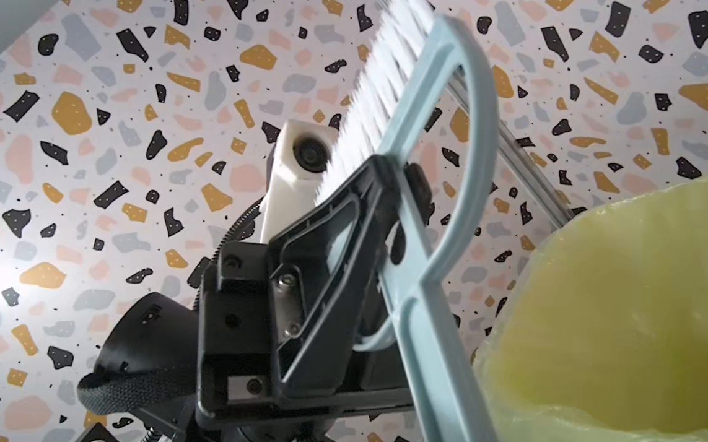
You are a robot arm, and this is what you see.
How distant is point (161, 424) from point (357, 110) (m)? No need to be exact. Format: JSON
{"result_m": 0.19}

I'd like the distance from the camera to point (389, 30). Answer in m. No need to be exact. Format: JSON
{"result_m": 0.14}

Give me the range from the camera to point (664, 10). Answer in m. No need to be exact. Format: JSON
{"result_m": 0.49}

